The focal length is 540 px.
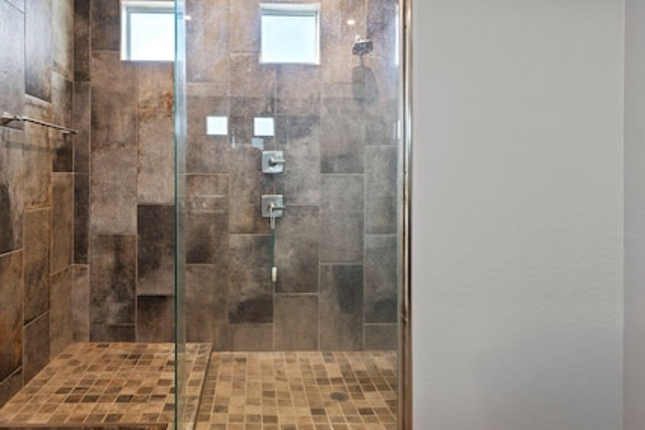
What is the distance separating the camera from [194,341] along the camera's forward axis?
2.14 metres

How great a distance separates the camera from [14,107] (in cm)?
242

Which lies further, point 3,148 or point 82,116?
point 82,116

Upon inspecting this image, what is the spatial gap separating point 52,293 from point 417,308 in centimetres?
208

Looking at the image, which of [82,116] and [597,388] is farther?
[82,116]

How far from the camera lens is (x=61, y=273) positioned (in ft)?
10.1

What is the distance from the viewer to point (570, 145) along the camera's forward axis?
84.0 inches

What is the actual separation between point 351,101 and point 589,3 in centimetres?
98

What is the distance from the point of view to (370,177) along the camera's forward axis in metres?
2.15

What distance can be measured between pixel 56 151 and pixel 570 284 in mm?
2694

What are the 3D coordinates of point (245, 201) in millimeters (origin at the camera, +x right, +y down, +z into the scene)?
(-304, -54, 2091)

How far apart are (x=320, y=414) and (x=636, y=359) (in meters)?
1.20

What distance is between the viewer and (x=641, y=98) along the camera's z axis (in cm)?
205

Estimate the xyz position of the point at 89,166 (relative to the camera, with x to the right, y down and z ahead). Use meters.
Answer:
(-1.45, -0.30, 3.23)

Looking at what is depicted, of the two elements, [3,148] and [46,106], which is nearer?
[3,148]

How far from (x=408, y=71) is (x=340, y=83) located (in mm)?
261

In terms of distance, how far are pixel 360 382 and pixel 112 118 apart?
2.17m

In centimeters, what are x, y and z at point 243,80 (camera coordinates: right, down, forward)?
(-31, -52, 205)

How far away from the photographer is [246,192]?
82.2 inches

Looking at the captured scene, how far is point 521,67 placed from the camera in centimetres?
209

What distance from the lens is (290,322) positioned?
7.10 feet
